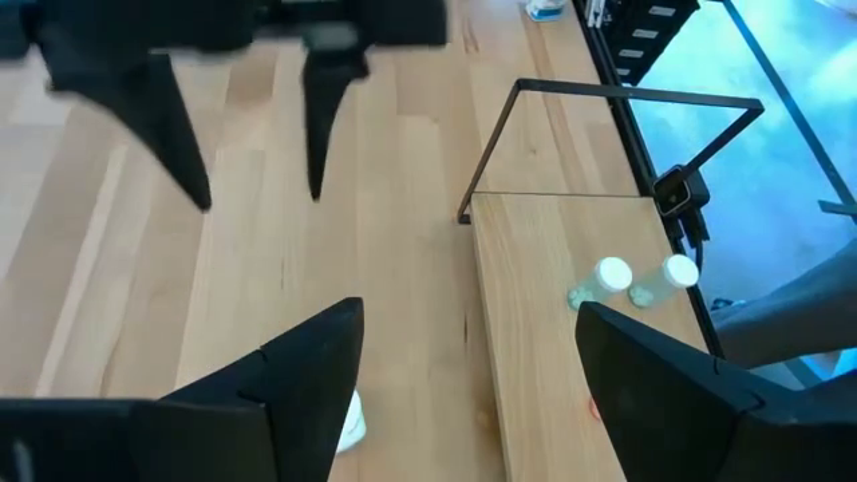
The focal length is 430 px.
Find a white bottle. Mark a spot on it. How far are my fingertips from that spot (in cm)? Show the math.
Where the fingertips would meet: pixel (472, 321), depth ≈ 11.0 cm
White bottle: pixel (674, 276), depth ≈ 33.3 cm
Ahead = object depth - fingertip depth = 33.3 - 11.0 = 22.3 cm
Right of the fingertips ≈ 17.7 cm
Down from the fingertips ≈ 0.5 cm
Straight-line distance = √(ahead² + right² + down²) = √(22.3² + 17.7² + 0.5²) = 28.5 cm
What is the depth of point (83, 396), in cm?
32.1
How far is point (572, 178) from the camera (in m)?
0.502
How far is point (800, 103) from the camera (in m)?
2.097
